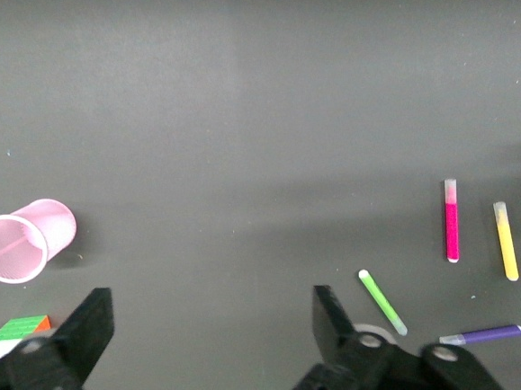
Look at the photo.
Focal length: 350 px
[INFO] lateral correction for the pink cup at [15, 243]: Left.
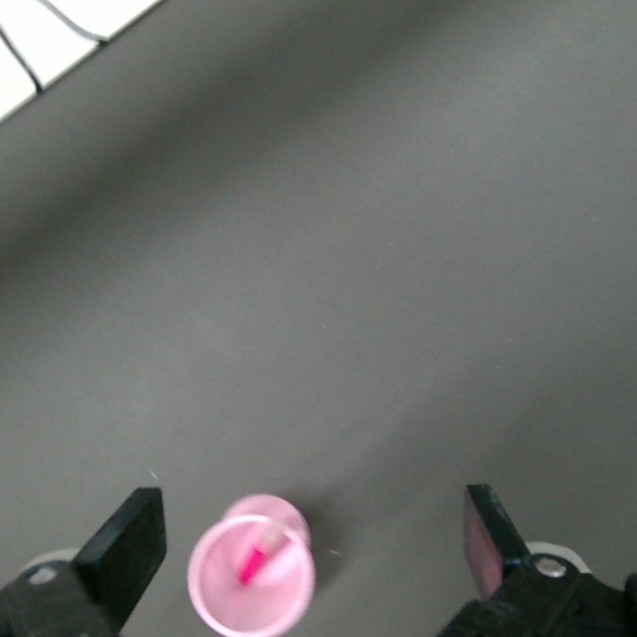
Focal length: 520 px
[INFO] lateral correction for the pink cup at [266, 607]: Left.
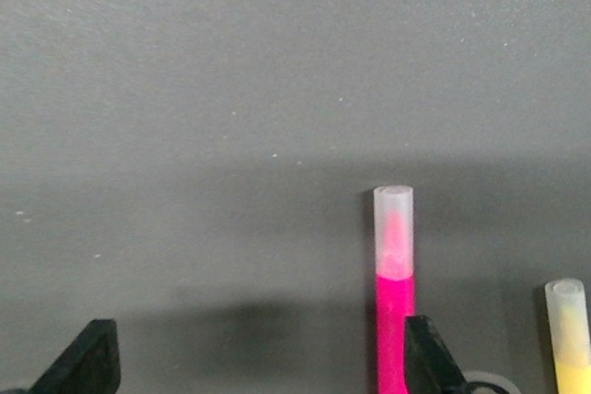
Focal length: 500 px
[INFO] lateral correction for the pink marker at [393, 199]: Right.
